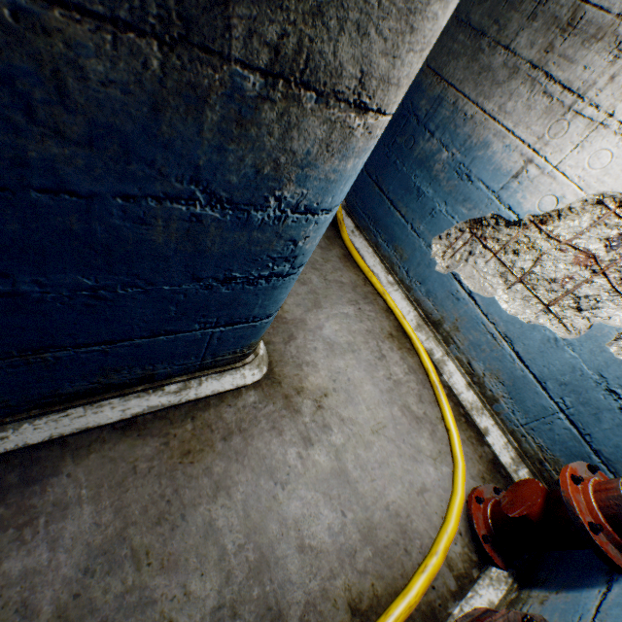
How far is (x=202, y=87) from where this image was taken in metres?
0.62

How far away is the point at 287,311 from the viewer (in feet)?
8.13

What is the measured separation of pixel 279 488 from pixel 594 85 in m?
2.95

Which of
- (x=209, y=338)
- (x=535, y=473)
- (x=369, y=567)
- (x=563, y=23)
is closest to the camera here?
(x=209, y=338)

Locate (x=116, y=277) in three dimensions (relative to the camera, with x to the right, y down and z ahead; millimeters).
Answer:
(-576, -99, 919)

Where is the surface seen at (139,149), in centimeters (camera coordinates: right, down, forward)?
(-37, -35, 66)

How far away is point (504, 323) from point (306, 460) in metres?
1.79

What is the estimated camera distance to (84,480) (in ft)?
4.49

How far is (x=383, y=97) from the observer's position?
0.82 m

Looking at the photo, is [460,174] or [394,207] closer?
[460,174]

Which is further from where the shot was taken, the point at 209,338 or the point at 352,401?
the point at 352,401

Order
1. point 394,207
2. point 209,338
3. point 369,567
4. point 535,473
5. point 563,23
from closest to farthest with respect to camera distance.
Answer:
1. point 209,338
2. point 369,567
3. point 563,23
4. point 535,473
5. point 394,207

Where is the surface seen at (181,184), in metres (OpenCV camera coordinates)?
(-0.32, -0.31, 0.77)

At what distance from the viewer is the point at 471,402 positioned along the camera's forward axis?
103 inches

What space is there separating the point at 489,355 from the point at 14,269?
282 centimetres

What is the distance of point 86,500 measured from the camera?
4.37ft

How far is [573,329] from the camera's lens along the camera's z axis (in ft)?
6.73

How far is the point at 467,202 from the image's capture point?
2.50 metres

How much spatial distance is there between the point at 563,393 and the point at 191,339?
7.96 feet

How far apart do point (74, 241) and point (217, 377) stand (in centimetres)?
115

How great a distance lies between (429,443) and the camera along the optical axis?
2.29 metres

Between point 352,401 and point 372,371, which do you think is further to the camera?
point 372,371

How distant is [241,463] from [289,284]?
102cm
